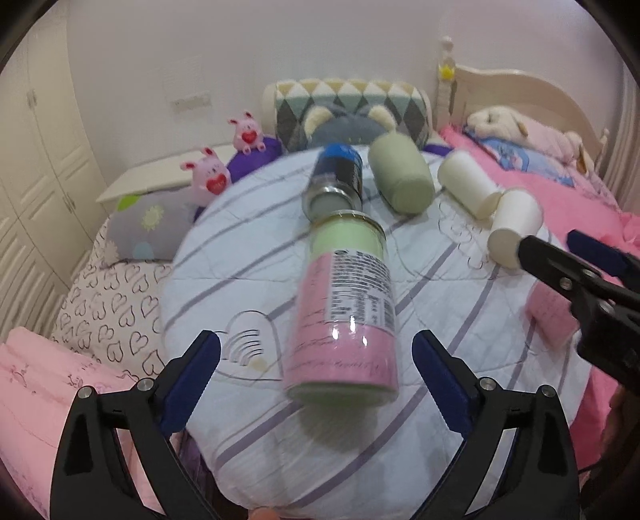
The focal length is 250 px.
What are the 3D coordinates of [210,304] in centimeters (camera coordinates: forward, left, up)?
(20.8, 9.4, -3.7)

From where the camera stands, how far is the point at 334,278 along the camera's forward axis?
14.3 cm

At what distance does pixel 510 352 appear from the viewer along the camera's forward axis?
156mm

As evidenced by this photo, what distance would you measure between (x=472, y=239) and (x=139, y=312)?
3.082ft

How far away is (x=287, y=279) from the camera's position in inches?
8.88

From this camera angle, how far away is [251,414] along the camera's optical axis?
0.143 metres

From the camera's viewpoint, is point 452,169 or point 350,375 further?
point 452,169

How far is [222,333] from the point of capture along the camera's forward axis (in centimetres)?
18.8

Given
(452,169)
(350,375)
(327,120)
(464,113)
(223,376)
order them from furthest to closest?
(464,113) > (327,120) > (452,169) > (223,376) > (350,375)

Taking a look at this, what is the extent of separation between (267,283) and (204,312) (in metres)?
0.063

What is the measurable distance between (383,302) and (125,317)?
91.4cm

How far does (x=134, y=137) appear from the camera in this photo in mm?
1070

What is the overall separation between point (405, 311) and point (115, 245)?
115.7cm

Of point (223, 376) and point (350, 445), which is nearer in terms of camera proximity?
point (350, 445)

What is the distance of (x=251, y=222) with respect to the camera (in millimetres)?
287

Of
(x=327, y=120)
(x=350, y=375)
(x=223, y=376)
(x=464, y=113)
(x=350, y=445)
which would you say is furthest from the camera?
(x=464, y=113)

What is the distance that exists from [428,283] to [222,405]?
20.5 centimetres

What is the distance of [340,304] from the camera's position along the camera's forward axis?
0.426 feet

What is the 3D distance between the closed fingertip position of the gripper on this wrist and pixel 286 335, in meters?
0.064

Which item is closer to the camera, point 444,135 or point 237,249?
point 237,249

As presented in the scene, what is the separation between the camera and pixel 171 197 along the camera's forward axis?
0.871 m

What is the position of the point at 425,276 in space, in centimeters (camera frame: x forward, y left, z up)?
(22.3, -10.8, -1.2)

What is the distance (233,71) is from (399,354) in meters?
1.292

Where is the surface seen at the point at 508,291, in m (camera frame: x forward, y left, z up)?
(0.199, -0.203, -0.030)

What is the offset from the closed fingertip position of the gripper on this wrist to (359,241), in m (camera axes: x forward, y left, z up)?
(0.037, -0.031, 0.050)

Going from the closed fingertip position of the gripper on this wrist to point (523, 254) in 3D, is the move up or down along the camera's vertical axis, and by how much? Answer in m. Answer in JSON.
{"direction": "up", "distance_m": 0.039}

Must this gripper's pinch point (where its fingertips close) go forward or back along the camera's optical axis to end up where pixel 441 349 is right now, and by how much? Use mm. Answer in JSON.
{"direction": "back", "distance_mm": 42}
